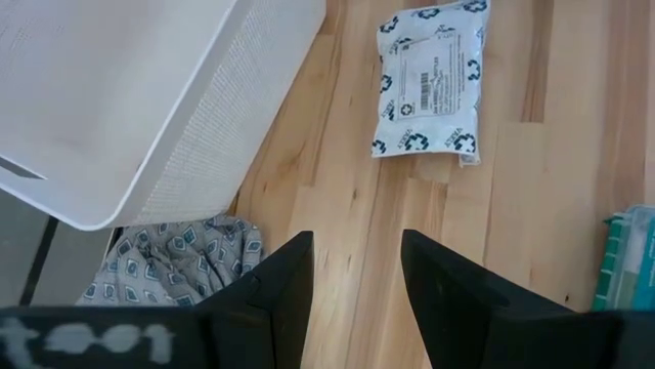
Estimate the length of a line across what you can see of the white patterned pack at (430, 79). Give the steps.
Physical size: about 10.8 cm
Edges: (382, 76), (480, 83)
Size in the image = sqrt((480 - 382)^2 + (83 - 76)^2) = 98 px
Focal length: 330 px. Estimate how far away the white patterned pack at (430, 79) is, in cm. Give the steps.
Depth = focal length * physical size / size in the image = 330 * 10.8 / 98 = 36.4 cm
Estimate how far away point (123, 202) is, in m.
0.224
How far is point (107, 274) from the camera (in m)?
0.355
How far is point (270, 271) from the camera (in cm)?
7.6
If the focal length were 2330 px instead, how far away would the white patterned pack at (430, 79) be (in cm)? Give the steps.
Depth = focal length * physical size / size in the image = 2330 * 10.8 / 98 = 256.8 cm
